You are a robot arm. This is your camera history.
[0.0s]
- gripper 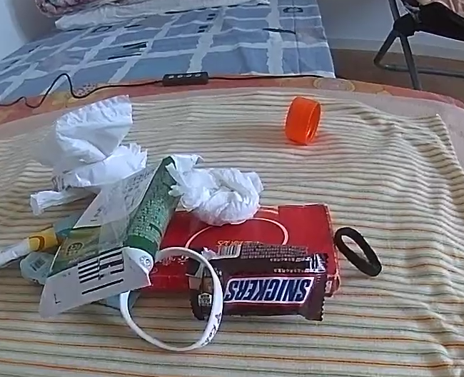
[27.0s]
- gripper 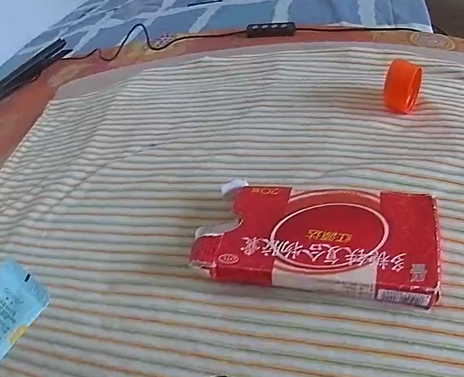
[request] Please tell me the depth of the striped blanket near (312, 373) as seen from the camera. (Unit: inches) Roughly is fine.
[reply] 9 inches.
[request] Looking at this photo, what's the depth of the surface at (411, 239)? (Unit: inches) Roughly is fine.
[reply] 10 inches.
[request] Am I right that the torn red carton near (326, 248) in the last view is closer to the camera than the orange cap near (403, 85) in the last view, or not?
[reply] Yes.
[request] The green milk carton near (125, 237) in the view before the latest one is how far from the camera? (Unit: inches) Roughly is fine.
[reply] 10 inches.
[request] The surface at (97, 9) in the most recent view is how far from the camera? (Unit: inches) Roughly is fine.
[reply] 45 inches.
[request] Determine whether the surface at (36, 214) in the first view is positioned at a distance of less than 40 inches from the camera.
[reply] Yes.
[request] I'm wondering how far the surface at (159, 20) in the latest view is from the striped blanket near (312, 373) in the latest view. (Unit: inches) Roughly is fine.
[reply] 32 inches.
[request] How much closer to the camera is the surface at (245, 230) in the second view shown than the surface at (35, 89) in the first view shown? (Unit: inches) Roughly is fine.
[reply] 23 inches.
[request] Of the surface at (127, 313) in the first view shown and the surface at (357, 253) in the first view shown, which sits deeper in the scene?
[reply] The surface at (357, 253) in the first view shown.
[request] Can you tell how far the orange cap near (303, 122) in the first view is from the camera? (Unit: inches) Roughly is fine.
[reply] 17 inches.
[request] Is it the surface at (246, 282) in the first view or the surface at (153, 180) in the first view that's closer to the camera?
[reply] The surface at (246, 282) in the first view.
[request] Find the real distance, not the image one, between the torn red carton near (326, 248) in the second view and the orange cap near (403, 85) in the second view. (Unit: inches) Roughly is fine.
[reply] 7 inches.
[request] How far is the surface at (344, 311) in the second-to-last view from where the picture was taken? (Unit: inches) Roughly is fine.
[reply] 11 inches.
